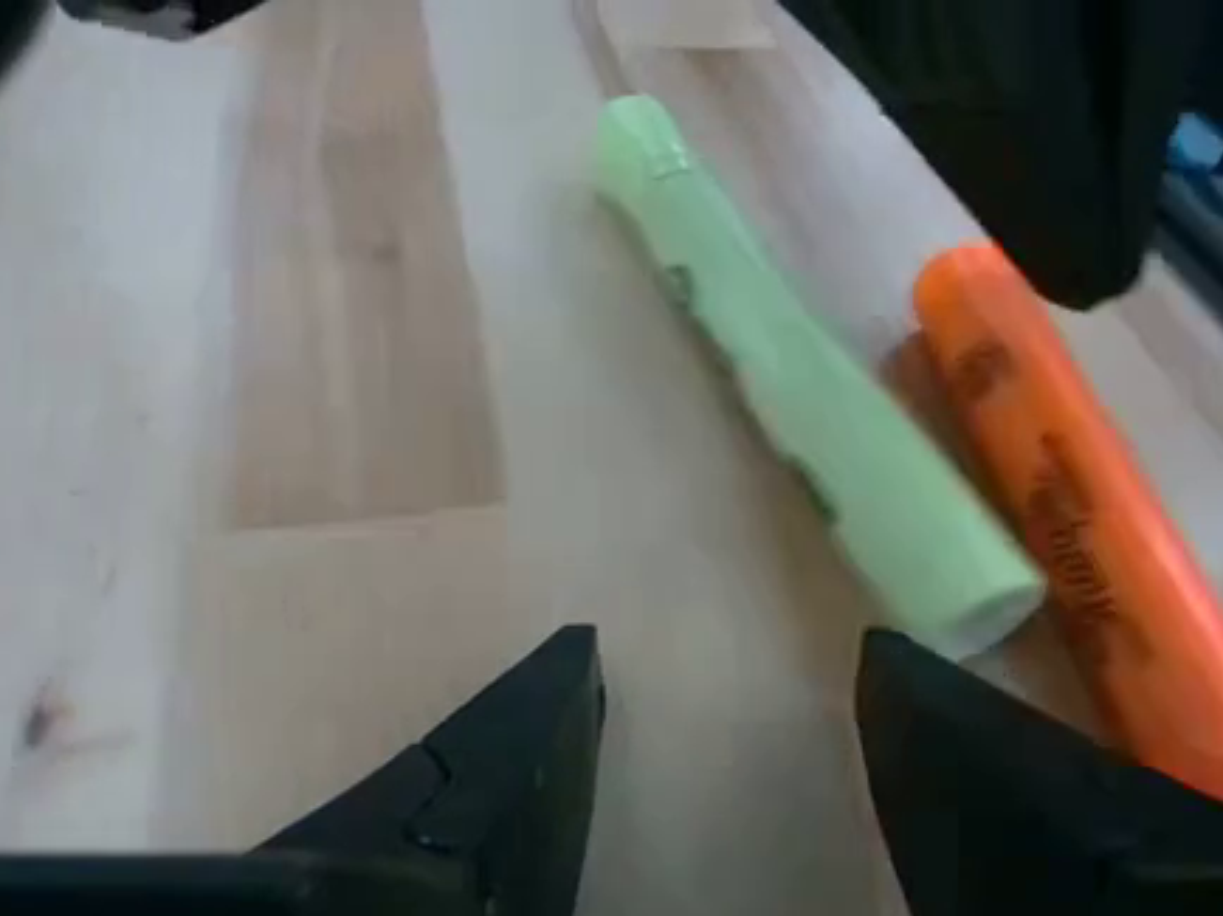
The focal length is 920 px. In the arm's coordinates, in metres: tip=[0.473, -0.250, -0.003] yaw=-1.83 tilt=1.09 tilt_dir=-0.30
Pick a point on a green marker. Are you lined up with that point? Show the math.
Green marker: pixel (939, 562)
Going straight down, the gripper lands at: (730, 683)
Gap right in the image ≈ 0.025 m
Gap up in the image ≈ 0.012 m
Image right, in the arm's axes = (cos(yaw), sin(yaw)) = (cos(-1.83), sin(-1.83)) = (-0.256, -0.967)
Image up, in the arm's axes = (-sin(yaw), cos(yaw)) = (0.967, -0.256)
Move = gap right * image right + gap up * image up = 0.025 * (-0.256, -0.967) + 0.012 * (0.967, -0.256) = (0.005, -0.027) m
Goal = tip + move = (0.473, -0.250) + (0.005, -0.027) = (0.478, -0.277) m
Length of the move = sqrt(0.005^2 + (-0.027)^2) = 0.027 m
Lined up (within 0.02 m)? 0.027 >= 0.02, so no
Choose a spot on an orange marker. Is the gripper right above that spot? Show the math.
Orange marker: pixel (1159, 646)
Going straight down, the gripper lands at: (730, 683)
Gap right in the image ≈ 0.051 m
Gap up in the image ≈ 0.002 m
Image right, in the arm's axes = (cos(yaw), sin(yaw)) = (cos(-1.83), sin(-1.83)) = (-0.256, -0.967)
Image up, in the arm's axes = (-sin(yaw), cos(yaw)) = (0.967, -0.256)
Move = gap right * image right + gap up * image up = 0.051 * (-0.256, -0.967) + 0.002 * (0.967, -0.256) = (-0.011, -0.050) m
Goal = tip + move = (0.473, -0.250) + (-0.011, -0.050) = (0.462, -0.300) m
Length of the move = sqrt((-0.011)^2 + (-0.050)^2) = 0.051 m
Lined up (within 0.02 m)? 0.051 >= 0.02, so no
